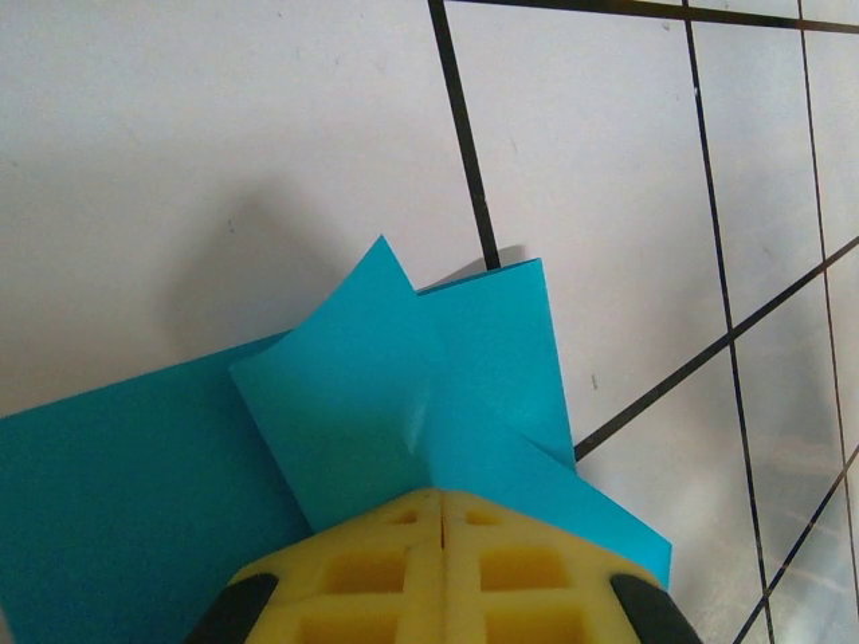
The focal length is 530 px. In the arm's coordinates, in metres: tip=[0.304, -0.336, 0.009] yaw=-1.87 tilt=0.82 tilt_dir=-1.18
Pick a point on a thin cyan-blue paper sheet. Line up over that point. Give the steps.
Thin cyan-blue paper sheet: at (144, 489)
Where the gripper would land: (425, 514)
Gap right in the image ≈ -0.046 m
Gap up in the image ≈ 0.012 m
Image right, in the arm's axes = (cos(yaw), sin(yaw)) = (cos(-1.87), sin(-1.87)) = (-0.295, -0.956)
Image up, in the arm's axes = (-sin(yaw), cos(yaw)) = (0.956, -0.295)
Move = gap right * image right + gap up * image up = -0.046 * (-0.295, -0.956) + 0.012 * (0.956, -0.295) = (0.025, 0.040) m
Target = tip + move = (0.304, -0.336) + (0.025, 0.040) = (0.329, -0.296) m
Length of the move = sqrt(0.025^2 + 0.040^2) = 0.047 m
Lined up before moving (within 0.02 m)? 0.047 >= 0.02, so no
